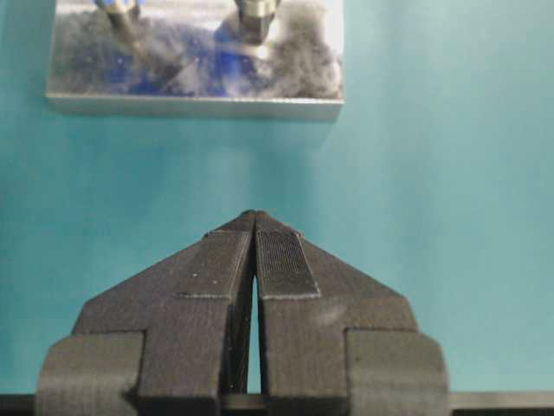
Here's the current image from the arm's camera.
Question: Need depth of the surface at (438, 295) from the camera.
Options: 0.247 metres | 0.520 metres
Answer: 0.247 metres

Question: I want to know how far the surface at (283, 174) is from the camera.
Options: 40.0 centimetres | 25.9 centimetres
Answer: 25.9 centimetres

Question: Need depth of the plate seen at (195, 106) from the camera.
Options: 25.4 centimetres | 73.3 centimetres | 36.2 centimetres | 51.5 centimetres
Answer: 25.4 centimetres

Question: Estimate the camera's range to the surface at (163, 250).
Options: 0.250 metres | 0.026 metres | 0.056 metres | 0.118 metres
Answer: 0.250 metres

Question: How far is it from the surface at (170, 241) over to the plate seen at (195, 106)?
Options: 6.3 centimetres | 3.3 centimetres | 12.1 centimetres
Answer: 6.3 centimetres

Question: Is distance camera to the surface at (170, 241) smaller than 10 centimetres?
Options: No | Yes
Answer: No

